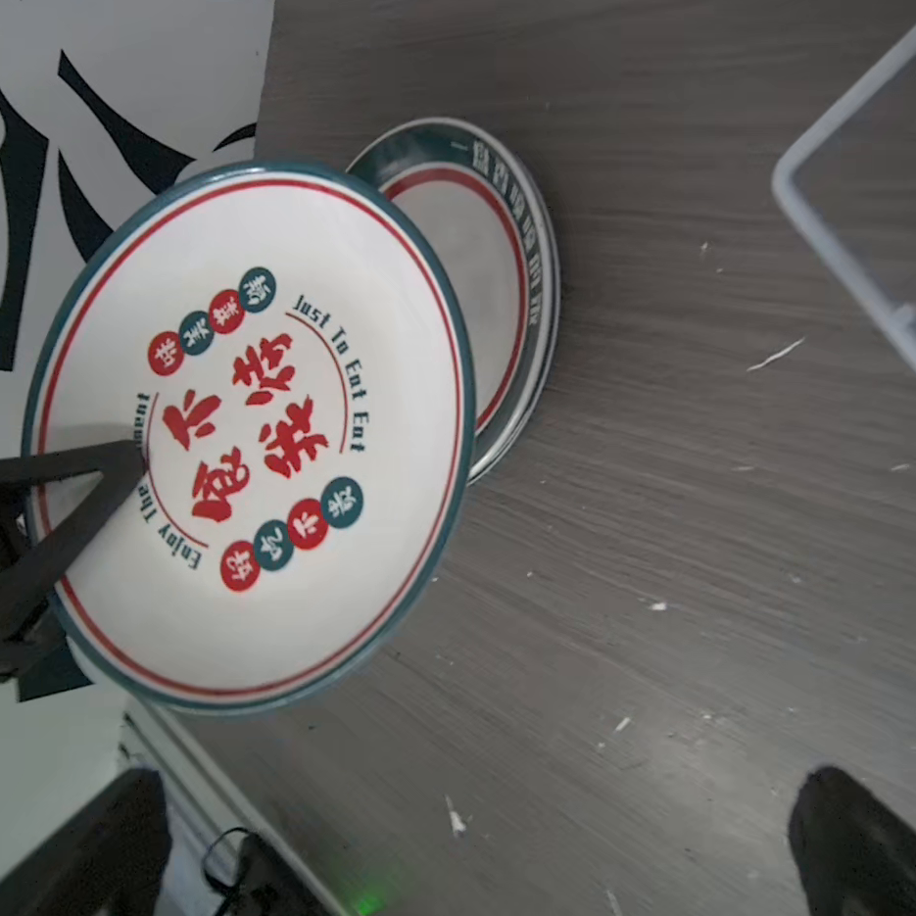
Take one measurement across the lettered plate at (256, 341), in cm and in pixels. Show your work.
Physical span: about 19.6 cm
Edge pixels: (200, 178), (309, 691)
Apparent span = sqrt((309 - 200)^2 + (691 - 178)^2) = 524 px
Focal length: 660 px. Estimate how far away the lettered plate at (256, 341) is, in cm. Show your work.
Distance from the camera = focal length * physical span / apparent span = 660 * 19.6 / 524 = 24.7 cm
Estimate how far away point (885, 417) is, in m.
0.252
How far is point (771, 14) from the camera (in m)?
0.285
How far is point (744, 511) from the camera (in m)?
0.285
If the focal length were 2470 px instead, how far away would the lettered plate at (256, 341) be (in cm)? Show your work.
Distance from the camera = focal length * physical span / apparent span = 2470 * 19.6 / 524 = 92.4 cm
